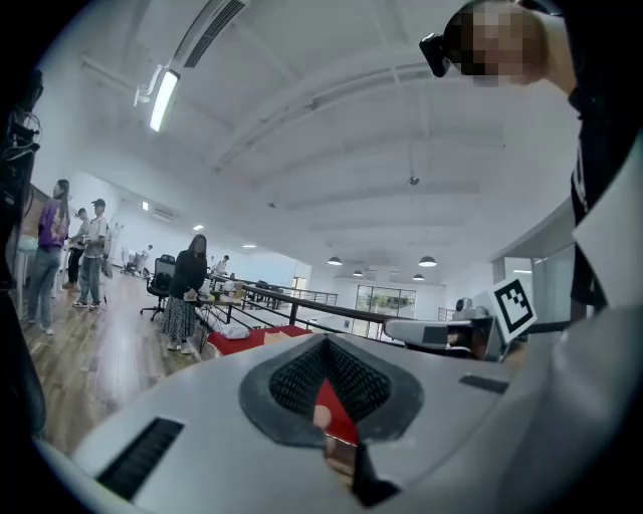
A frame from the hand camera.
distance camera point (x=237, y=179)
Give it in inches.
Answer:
~141.7 in
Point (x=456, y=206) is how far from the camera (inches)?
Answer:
~119.5 in
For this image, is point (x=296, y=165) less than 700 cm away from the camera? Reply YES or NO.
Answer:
YES
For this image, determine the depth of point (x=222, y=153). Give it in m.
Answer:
~2.509 m
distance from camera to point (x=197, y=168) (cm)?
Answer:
~268.4 cm
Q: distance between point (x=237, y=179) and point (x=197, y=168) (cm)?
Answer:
~111.0 cm
